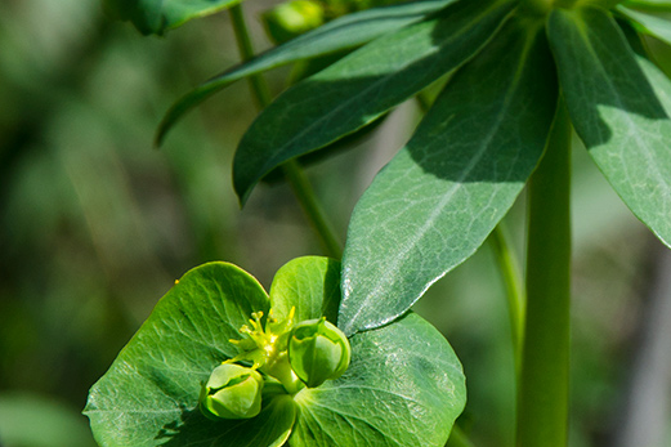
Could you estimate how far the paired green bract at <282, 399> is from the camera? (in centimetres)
13.0cm
